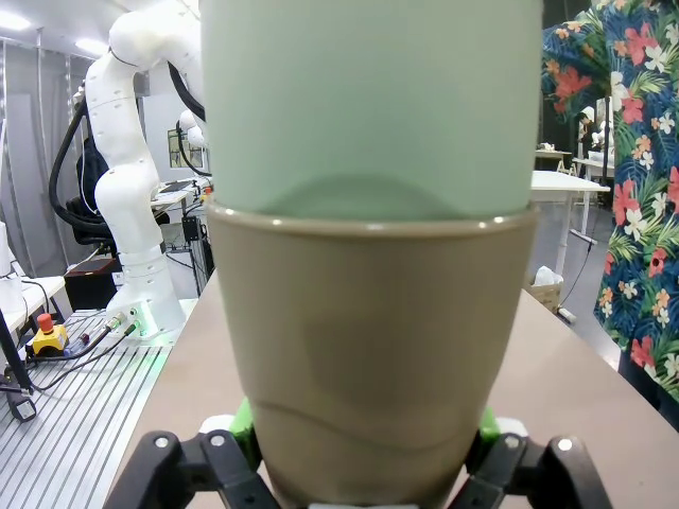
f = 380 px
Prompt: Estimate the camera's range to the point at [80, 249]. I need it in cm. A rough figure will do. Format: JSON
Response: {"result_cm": 360}

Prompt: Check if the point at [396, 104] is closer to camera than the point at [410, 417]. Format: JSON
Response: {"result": true}

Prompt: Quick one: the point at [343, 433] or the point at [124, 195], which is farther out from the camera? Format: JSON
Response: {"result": "point at [124, 195]"}

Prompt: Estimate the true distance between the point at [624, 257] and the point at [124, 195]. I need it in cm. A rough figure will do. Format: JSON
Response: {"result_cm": 93}

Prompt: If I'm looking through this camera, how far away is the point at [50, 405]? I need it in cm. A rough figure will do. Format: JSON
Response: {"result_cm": 56}

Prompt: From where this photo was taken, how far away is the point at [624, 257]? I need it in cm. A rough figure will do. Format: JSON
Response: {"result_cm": 48}

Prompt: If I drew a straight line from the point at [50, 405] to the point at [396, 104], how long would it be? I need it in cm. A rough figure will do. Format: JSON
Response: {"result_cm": 83}

